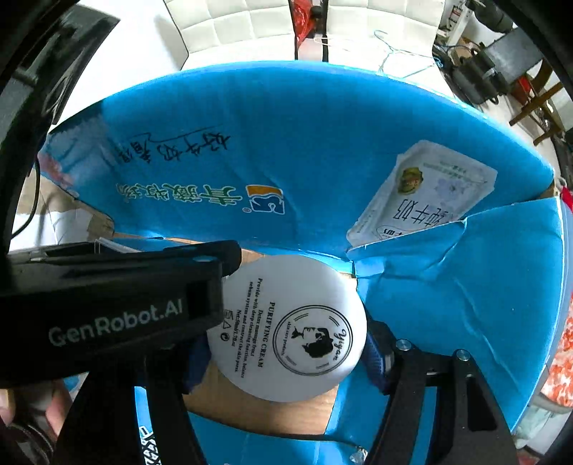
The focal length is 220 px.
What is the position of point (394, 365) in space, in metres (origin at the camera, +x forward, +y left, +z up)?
(0.069, -0.043, -0.048)

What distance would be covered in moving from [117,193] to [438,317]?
192 millimetres

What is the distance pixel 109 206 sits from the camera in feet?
0.425

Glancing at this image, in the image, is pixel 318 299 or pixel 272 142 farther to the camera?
pixel 318 299

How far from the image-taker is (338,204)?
0.085 m

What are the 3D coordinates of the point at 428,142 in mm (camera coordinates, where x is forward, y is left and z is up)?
(45, -38, 27)

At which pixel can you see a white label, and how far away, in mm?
(426, 193), 64 mm

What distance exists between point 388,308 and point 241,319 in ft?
0.263

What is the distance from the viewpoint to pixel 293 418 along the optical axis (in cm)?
13.4

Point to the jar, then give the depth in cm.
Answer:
[290,333], 9.9 cm

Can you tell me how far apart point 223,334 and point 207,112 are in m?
0.096

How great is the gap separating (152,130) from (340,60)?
2.206 ft

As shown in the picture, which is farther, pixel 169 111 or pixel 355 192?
pixel 355 192

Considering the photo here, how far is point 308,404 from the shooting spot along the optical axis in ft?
0.439

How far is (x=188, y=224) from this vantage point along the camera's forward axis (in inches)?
5.27

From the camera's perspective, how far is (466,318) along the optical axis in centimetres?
6.5

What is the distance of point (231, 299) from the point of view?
106mm

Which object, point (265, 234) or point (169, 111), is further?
point (265, 234)

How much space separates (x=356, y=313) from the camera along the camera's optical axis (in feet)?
0.321
